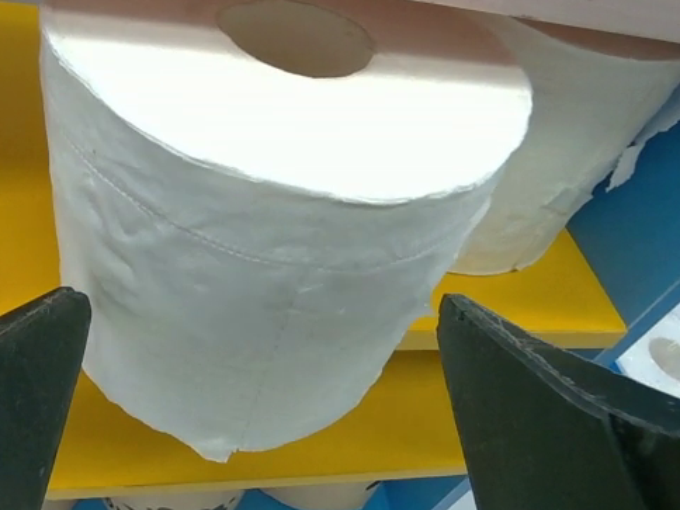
For this image, determine the depth of the upright white roll at 278,214. Tell me briefly.
Looks like 10.8 centimetres.
